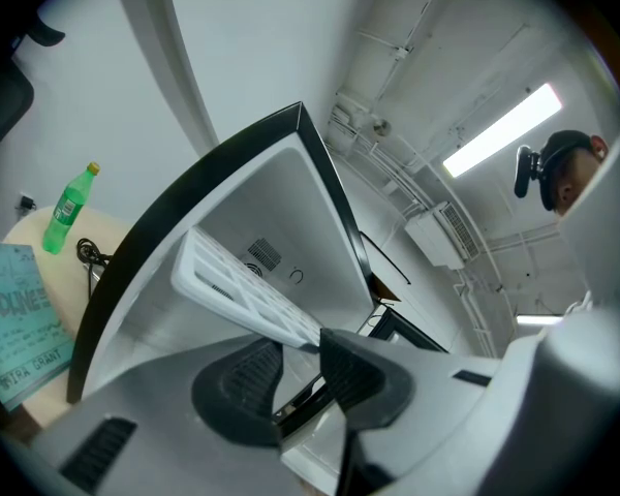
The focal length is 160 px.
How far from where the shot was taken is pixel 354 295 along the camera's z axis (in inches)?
13.26

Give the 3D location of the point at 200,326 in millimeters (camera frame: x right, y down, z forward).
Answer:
(-261, 188, 302)

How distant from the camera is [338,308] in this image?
37.6 cm

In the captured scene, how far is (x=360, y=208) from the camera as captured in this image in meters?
2.24

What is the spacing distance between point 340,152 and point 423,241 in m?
1.84

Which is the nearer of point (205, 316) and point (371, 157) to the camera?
point (205, 316)

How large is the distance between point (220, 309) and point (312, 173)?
133mm

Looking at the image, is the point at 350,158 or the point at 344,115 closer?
the point at 344,115

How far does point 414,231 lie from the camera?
2.05 m

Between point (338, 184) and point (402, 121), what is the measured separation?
2147mm

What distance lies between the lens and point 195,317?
0.29 meters

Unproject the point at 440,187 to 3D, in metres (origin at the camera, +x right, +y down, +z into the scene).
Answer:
(1.764, -0.821, 1.695)

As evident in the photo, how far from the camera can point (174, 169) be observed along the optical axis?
35.55 inches

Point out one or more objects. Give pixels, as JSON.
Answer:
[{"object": "shelf", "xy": [243, 290]}]

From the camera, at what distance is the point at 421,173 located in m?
1.77

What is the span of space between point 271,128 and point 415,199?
8.138 ft

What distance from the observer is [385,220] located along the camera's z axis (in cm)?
227.4

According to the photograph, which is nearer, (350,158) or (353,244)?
(353,244)
